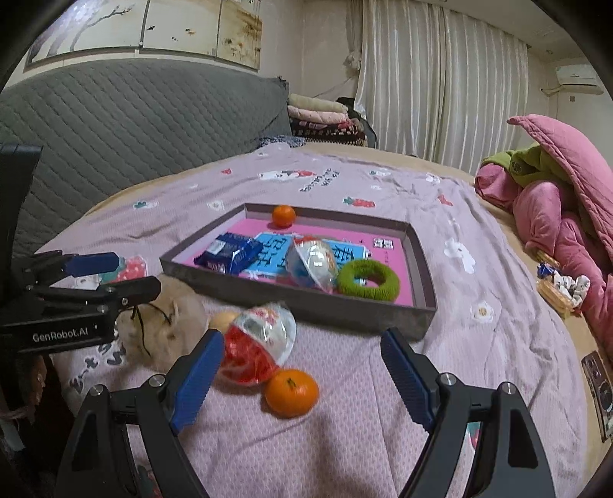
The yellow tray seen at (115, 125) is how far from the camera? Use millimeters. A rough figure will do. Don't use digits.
no yellow tray in this image

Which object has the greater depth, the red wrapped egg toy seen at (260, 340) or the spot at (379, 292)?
the spot at (379, 292)

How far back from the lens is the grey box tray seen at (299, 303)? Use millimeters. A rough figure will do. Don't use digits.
two hundred ten millimetres

